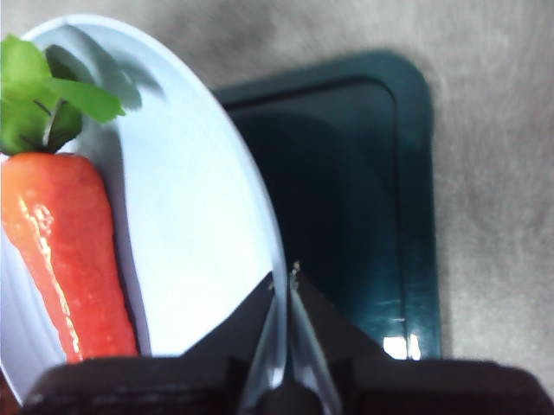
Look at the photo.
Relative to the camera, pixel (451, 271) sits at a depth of 15.0 cm.
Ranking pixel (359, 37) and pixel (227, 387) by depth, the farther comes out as pixel (359, 37).
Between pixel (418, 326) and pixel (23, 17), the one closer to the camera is pixel (418, 326).
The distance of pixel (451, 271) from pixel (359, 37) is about 10.4 cm.
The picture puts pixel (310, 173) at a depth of 17.4 cm.
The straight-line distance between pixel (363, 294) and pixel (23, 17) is 32.8 cm.
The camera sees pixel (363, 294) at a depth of 16.2 cm.
